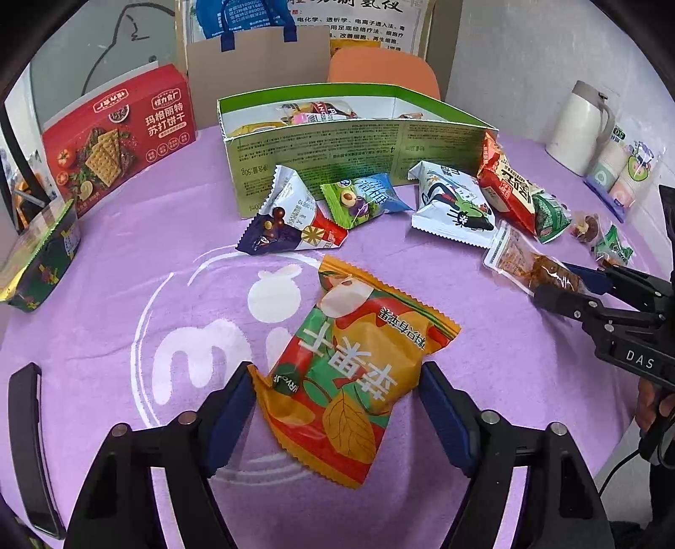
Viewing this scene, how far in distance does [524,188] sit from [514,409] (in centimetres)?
20.4

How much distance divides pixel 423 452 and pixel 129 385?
16.2cm

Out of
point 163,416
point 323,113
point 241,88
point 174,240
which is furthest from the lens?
point 241,88

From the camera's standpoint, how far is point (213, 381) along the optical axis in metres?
0.116

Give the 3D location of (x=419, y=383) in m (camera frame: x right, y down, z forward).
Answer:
(0.038, 0.040, 0.112)

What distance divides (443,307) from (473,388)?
5.3 centimetres

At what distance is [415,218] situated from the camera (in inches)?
6.64

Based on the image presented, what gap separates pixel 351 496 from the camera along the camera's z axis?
0.089 metres

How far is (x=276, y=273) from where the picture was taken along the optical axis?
15.8cm

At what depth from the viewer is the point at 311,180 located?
0.185 meters

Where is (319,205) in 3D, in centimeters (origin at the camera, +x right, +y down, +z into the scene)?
(-1.5, -7.4, 20.1)

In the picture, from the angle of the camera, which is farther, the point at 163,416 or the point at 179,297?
the point at 179,297

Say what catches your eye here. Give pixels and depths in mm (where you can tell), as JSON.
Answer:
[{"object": "white kettle", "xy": [580, 127]}, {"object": "purple tablecloth", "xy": [127, 262], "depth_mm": 160}, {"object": "phone", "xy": [25, 444]}, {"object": "orange snack bag", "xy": [350, 372], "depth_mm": 103}, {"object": "dark tin", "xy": [38, 258]}, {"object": "red cracker box", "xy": [118, 135]}]

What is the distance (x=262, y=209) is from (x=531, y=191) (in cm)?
30.9

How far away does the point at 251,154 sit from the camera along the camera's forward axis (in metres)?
0.148

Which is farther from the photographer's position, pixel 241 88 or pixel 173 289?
pixel 241 88

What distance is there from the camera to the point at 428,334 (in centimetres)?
10.9

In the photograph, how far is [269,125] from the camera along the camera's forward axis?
201mm
